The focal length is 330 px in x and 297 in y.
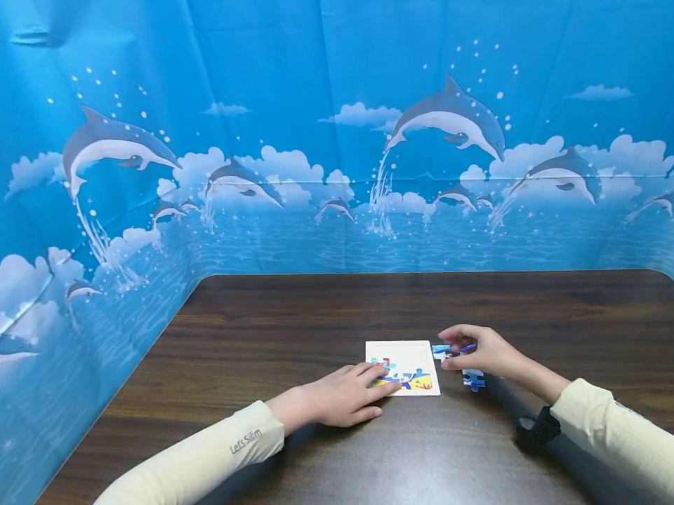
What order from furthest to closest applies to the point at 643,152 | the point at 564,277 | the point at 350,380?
the point at 564,277
the point at 643,152
the point at 350,380

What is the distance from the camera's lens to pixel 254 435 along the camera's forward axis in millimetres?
356

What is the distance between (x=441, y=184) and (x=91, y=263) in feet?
1.971

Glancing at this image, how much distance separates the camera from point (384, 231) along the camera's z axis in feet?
2.244

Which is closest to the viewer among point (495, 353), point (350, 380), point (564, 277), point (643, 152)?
point (495, 353)

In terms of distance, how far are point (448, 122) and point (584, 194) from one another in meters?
0.287

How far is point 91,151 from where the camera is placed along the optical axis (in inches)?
20.34

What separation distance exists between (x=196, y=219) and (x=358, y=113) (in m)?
0.426

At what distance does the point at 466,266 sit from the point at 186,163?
0.618 metres

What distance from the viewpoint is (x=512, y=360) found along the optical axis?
404mm

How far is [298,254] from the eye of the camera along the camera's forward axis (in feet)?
2.462

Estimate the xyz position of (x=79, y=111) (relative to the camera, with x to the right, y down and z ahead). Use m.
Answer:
(-0.376, -0.229, 0.496)

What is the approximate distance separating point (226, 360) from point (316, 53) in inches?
22.49

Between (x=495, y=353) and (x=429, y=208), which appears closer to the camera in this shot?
(x=495, y=353)

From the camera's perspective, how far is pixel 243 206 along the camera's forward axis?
69.1 centimetres

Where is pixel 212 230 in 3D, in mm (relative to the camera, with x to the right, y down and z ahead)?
(-273, -53, 739)

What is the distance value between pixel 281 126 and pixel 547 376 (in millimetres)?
559

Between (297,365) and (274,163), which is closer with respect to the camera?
(297,365)

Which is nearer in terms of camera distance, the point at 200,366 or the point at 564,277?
the point at 200,366

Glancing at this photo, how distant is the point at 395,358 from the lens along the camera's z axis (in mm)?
542

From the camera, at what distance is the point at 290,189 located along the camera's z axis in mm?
649

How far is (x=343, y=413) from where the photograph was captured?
42.7 cm

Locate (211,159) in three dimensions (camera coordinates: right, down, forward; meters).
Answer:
(-0.236, -0.195, 0.633)
